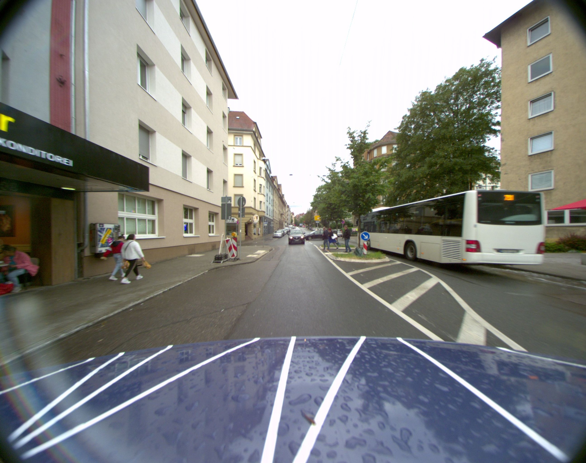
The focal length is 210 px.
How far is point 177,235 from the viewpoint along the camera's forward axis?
40.2ft

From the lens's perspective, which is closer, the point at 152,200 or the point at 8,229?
the point at 8,229

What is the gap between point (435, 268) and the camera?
28.5ft

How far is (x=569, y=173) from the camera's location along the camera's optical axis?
538 inches

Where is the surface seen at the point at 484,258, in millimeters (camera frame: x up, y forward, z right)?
(-782, 6389, 5919)

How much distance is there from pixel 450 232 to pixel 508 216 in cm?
156

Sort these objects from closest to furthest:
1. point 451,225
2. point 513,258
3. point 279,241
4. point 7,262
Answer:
point 7,262, point 513,258, point 451,225, point 279,241

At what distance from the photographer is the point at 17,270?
17.9ft

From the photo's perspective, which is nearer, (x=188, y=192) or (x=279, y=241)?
(x=188, y=192)

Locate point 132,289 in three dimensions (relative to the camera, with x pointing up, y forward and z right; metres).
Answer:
(-1.71, 6.37, -5.01)

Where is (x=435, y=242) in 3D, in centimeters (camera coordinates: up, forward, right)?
(-35, 842, 580)

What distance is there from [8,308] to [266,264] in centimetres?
775

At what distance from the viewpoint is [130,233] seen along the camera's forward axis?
9.48 m

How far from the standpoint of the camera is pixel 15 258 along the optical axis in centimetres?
552

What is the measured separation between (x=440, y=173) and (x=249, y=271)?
67.0ft

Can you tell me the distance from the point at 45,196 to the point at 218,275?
5517 millimetres

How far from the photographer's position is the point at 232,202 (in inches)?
1242

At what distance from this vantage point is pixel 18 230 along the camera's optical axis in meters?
6.51

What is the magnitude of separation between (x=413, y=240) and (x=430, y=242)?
1215mm

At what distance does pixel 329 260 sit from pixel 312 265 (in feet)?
5.43

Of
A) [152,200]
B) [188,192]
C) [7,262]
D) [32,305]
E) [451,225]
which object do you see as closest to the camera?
[32,305]

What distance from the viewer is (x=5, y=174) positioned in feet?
13.7

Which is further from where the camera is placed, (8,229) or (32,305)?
(8,229)
